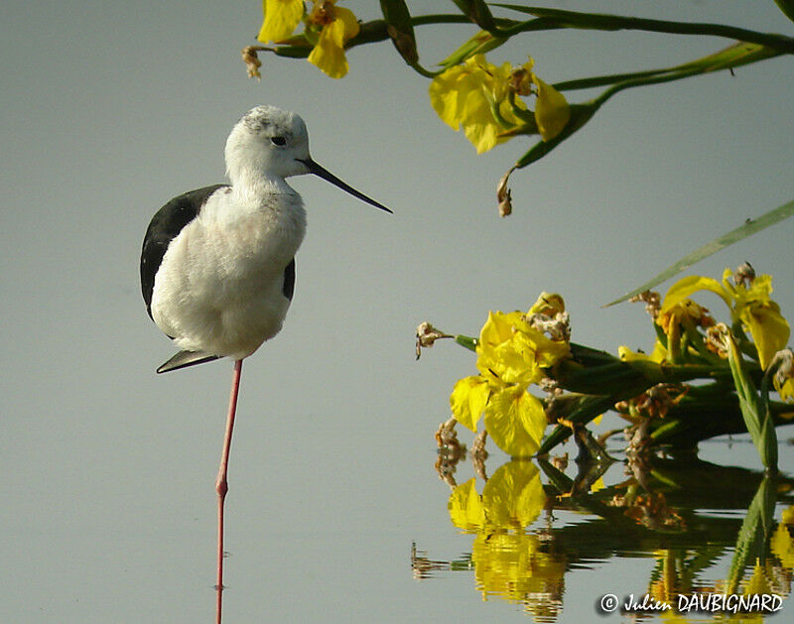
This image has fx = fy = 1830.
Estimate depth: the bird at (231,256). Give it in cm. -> 109.2
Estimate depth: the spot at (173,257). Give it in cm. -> 110.9
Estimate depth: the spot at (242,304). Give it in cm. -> 111.6
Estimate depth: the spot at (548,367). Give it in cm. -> 106.1
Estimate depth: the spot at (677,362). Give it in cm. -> 114.1
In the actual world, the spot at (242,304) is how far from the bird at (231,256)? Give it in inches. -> 1.5
